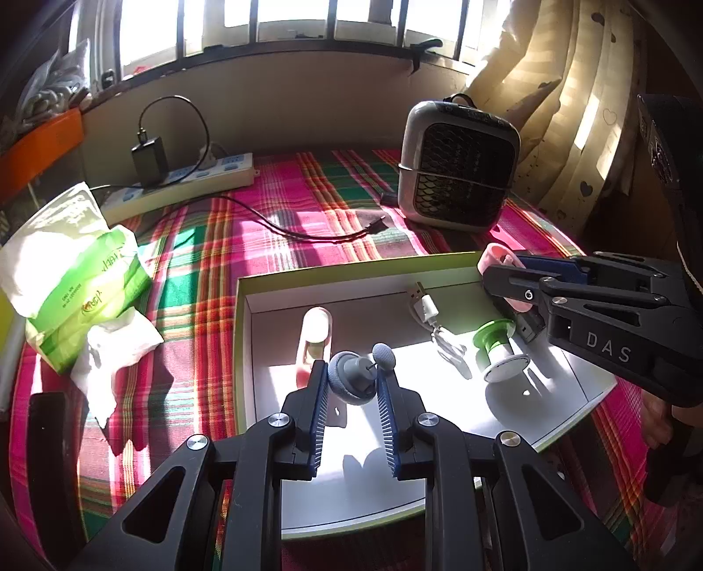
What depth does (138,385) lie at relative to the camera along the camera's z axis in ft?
0.456

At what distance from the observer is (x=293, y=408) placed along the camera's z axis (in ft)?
0.283

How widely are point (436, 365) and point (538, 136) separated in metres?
0.596

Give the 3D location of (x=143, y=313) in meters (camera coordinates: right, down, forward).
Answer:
(-0.172, 0.012, 0.176)

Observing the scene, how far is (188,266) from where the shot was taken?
0.706 feet

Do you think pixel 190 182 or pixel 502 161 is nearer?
pixel 502 161

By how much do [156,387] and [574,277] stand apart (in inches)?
10.82

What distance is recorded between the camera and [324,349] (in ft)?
0.485

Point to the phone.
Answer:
(48,439)

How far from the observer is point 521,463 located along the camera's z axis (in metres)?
0.052

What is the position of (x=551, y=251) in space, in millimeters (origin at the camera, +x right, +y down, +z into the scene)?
(264, -62, 281)

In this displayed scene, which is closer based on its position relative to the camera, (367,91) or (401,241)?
(401,241)

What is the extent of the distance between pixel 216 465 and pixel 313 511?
0.076m

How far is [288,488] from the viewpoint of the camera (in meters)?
0.112

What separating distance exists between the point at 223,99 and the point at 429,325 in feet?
1.658

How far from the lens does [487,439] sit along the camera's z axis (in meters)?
0.070

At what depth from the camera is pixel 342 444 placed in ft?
0.431

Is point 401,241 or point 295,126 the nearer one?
point 401,241

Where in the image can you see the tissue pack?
(83, 286)
